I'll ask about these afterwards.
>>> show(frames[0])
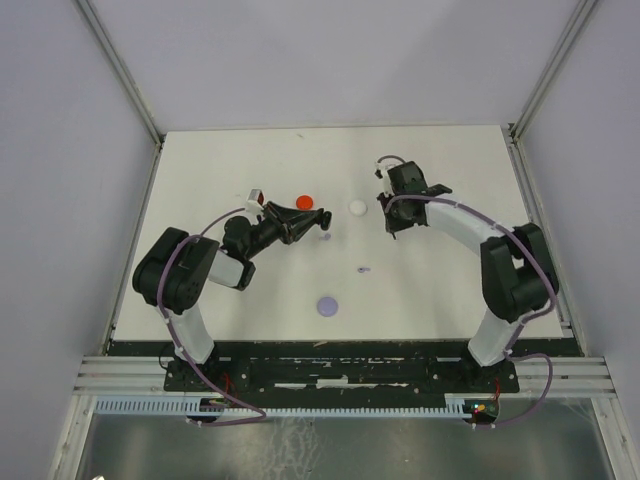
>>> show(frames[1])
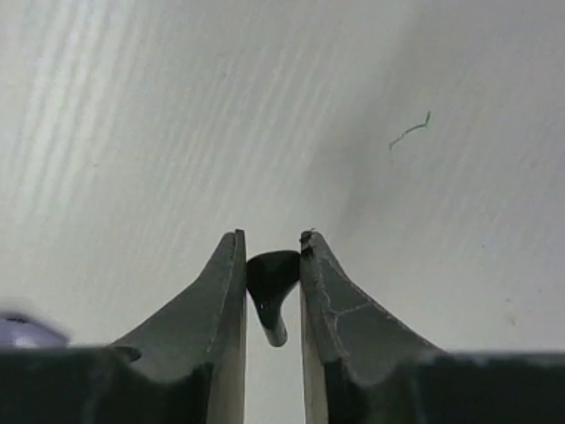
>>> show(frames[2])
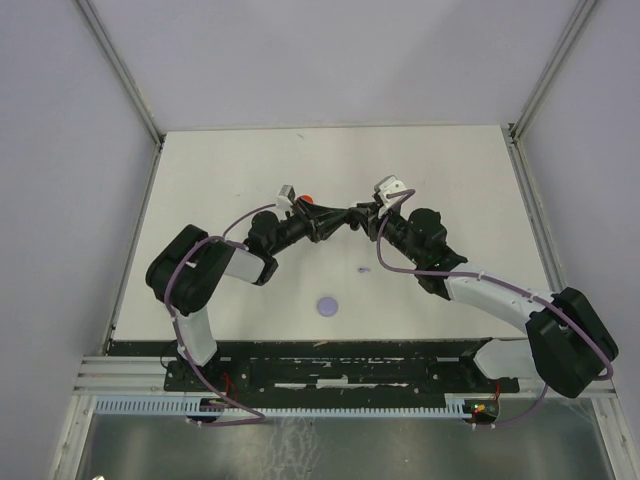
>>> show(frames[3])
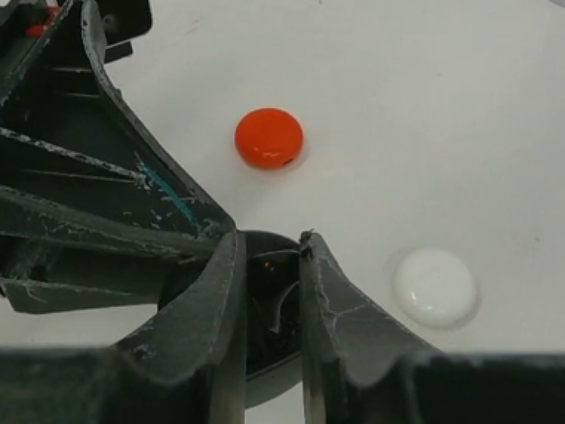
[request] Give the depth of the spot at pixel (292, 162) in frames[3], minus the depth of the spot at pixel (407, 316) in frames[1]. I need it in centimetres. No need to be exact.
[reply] 20 centimetres
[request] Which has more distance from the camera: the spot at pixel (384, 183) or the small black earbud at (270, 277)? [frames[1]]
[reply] the spot at pixel (384, 183)
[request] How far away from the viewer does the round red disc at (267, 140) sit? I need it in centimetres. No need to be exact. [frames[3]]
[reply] 40 centimetres
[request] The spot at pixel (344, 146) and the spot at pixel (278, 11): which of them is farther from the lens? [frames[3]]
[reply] the spot at pixel (278, 11)
